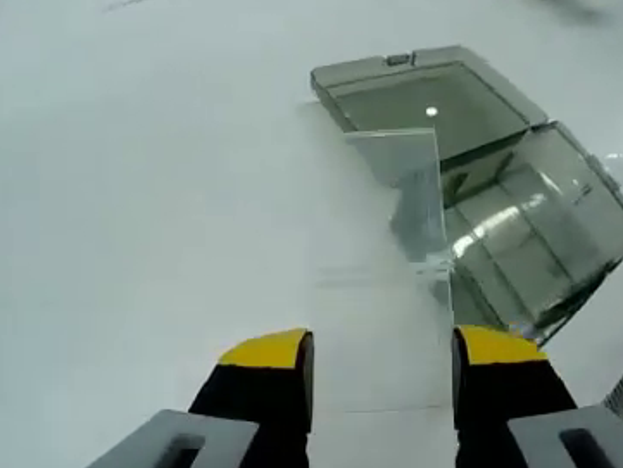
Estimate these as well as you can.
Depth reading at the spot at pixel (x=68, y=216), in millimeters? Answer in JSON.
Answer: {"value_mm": 210}
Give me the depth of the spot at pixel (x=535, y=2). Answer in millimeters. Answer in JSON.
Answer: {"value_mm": 454}
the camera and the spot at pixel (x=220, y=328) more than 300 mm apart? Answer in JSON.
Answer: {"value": false}
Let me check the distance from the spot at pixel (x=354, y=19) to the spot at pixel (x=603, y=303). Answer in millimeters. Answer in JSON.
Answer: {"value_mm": 364}
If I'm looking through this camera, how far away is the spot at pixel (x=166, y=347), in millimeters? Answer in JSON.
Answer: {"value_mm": 182}
